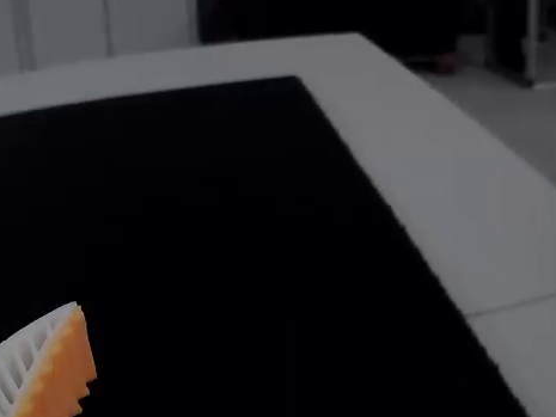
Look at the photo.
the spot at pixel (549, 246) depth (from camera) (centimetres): 52.7
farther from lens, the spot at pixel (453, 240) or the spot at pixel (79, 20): spot at pixel (79, 20)
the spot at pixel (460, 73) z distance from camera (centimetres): 356.9
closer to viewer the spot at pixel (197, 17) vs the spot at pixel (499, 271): spot at pixel (499, 271)
